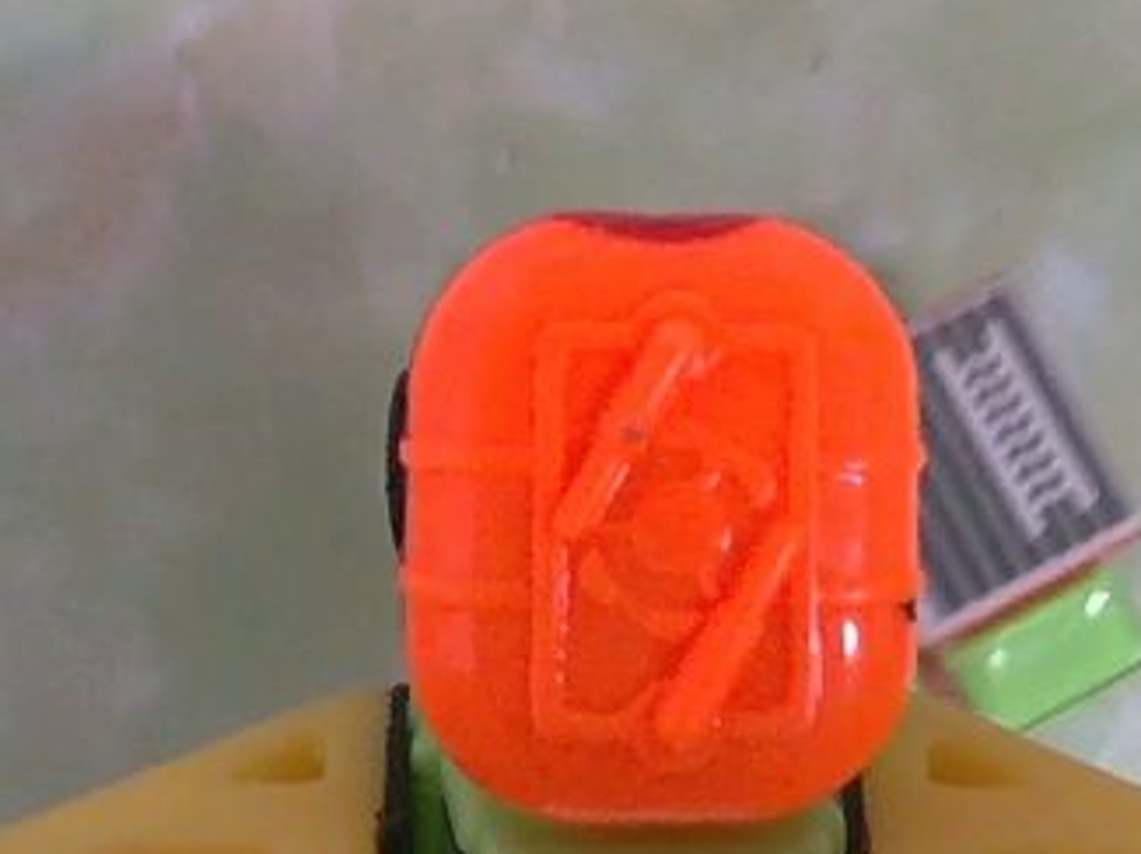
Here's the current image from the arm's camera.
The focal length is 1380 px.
the orange-topped toy located at (659,456) width, estimated (inches) = 1
